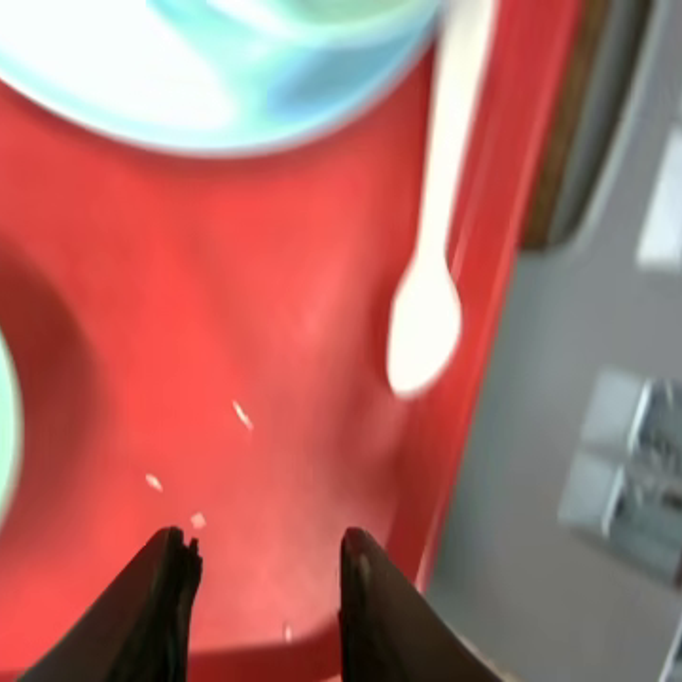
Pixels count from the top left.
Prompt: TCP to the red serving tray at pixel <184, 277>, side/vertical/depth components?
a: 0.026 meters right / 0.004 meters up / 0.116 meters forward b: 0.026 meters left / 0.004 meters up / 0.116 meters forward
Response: b

